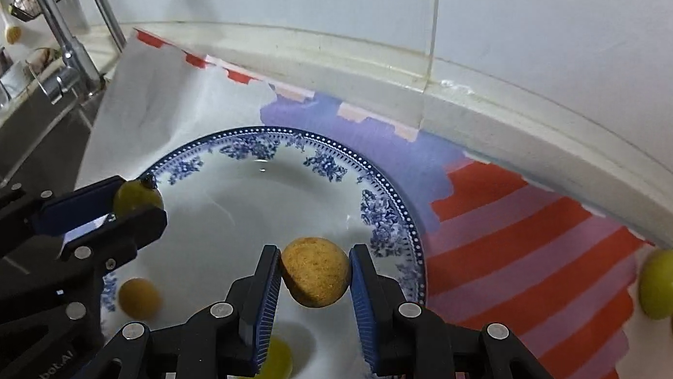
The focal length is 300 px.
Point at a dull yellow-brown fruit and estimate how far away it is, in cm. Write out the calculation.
Pixel: (316, 269)
Endpoints: (283, 272), (350, 272)
Size in pixels = 350 - 283 = 67 px
Actual size ≈ 2.6 cm
Depth = focal length × actual size / size in pixels = 300 × 2.6 / 67 = 11.6 cm
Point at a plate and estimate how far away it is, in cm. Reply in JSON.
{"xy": [241, 190], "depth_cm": 19.7}
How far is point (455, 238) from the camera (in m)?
0.16
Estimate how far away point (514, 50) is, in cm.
13.4
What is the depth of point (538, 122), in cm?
15.1
